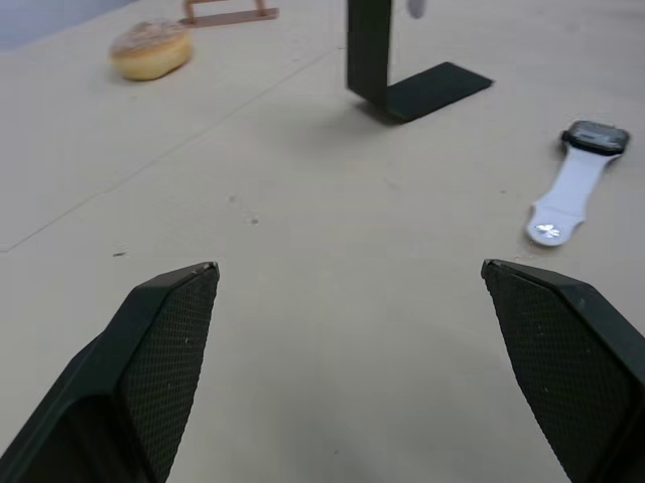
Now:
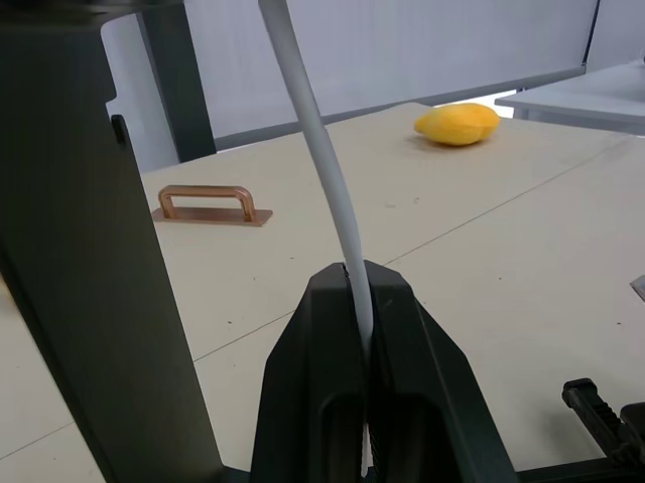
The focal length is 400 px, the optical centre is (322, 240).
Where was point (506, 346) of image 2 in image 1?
[471, 46]
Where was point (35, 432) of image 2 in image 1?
[237, 122]
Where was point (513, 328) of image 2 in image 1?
[472, 39]
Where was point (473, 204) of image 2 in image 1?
out of view
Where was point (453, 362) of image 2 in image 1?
on the gripper
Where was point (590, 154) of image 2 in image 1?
out of view
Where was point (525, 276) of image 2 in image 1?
[472, 19]
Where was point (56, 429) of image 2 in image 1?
[248, 118]
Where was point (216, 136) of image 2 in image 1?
out of view
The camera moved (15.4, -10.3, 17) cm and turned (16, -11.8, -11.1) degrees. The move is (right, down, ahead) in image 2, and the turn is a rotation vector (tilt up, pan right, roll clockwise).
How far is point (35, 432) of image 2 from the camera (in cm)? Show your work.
Match in image 1: (237, 122)
Lens distortion: small
With the camera's turn undone = (237, 122) rotated by (-16, 11.8, 11.1) degrees = (335, 232)
Shift in x = 335 - 35 = 300 px
Pixels from centre = 335 - 322 = 13 px
Depth = (focal length * move right - pixels from centre * move ahead) / shift = (400 * 15.4 - 13 * 17) / 300 = (6160 - 221) / 300 = 5939 / 300 = 19.8 cm
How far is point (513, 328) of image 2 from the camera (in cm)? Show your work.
Match in image 1: (472, 39)
Lens distortion: small
With the camera's turn undone = (472, 39) rotated by (-16, 11.8, 11.1) degrees = (584, 190)
Shift in y = 190 - 328 = -138 px
Pixels from centre = 190 - 240 = -50 px
Depth = (focal length * move down - pixels from centre * move ahead) / shift = (400 * (-10.3) - (-50) * 17) / (-138) = (-4120 - (-850)) / (-138) = -3270 / (-138) = 23.7 cm
